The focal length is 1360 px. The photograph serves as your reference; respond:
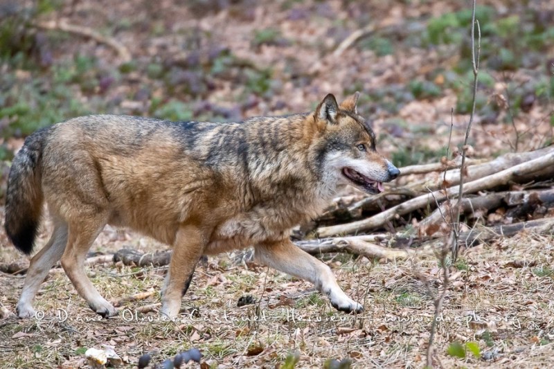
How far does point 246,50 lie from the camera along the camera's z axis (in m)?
39.3

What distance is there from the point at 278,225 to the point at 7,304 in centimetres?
335

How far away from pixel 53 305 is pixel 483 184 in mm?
5775

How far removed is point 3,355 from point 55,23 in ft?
99.9

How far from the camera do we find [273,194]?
13.8 m

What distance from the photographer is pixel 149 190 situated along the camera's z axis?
14.1m

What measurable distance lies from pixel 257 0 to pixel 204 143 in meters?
32.0

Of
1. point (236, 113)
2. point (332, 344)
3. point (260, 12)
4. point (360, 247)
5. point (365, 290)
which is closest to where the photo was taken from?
point (332, 344)

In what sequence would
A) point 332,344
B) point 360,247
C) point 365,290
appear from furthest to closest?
point 360,247
point 365,290
point 332,344

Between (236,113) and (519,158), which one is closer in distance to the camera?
(519,158)

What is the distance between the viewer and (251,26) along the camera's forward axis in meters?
43.3

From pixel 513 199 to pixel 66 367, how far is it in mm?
7378

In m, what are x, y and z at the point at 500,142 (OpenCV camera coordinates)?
(3.97, -0.74, 24.23)

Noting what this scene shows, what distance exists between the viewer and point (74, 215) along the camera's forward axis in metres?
14.0

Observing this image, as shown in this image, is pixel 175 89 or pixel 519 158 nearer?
pixel 519 158

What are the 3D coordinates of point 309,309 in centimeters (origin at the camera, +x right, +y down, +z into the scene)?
(32, 125, 1355)

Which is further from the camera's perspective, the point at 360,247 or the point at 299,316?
the point at 360,247

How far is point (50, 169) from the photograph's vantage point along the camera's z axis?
14.2m

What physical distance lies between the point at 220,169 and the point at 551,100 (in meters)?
13.2

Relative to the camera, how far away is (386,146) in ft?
84.6

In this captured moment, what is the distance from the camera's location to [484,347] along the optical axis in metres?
10.9

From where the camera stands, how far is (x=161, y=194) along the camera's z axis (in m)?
14.0

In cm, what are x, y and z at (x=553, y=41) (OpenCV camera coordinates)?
(698, -360, 3441)
